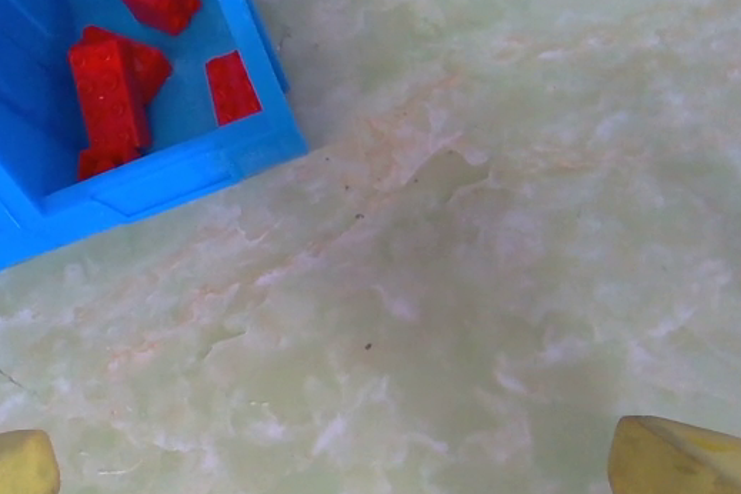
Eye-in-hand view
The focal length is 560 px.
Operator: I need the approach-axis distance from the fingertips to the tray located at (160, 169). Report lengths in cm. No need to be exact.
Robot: 20 centimeters
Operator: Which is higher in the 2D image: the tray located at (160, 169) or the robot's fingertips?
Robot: the tray located at (160, 169)
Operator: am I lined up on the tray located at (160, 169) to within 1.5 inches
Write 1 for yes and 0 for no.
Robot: 0
